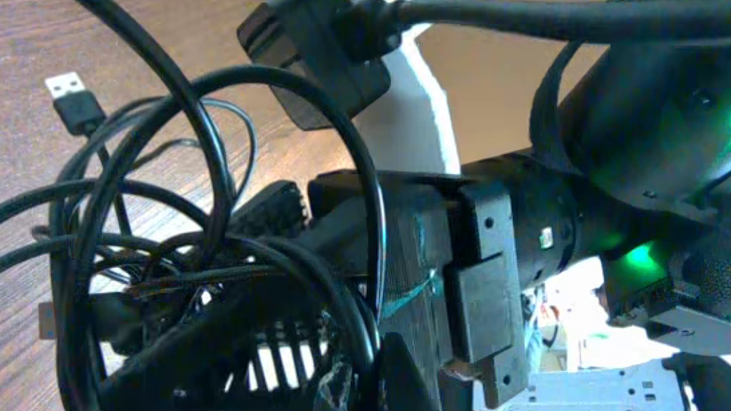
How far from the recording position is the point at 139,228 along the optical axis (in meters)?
0.357

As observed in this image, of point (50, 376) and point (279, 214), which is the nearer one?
point (279, 214)

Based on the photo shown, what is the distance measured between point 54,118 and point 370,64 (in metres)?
0.291

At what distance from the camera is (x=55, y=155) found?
0.312m

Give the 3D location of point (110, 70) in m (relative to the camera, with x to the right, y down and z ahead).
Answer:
(-0.210, -0.112, 0.360)

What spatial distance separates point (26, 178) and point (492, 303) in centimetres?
31.9

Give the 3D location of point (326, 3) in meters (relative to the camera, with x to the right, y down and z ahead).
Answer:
(-0.012, -0.060, 0.129)

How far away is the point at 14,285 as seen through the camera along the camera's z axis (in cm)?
27.9

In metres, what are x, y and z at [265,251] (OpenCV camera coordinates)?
(-0.024, 0.011, 0.105)

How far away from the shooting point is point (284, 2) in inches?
5.05

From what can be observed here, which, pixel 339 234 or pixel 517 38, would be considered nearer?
pixel 339 234

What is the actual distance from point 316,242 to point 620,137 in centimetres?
10.3

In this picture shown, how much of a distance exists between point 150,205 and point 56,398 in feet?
0.497

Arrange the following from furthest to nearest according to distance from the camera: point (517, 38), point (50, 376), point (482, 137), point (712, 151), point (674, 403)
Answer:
1. point (482, 137)
2. point (517, 38)
3. point (674, 403)
4. point (50, 376)
5. point (712, 151)

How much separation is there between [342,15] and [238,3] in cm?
44.6

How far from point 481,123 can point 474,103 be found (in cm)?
4.3

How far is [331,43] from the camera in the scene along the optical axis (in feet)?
0.429

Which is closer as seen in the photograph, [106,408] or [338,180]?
[106,408]

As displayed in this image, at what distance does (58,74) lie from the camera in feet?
1.067

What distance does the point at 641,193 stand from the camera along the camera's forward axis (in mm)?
146

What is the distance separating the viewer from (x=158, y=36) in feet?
1.335

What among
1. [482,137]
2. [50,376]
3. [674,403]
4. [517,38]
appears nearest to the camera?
[50,376]

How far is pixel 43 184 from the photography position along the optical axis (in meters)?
0.302
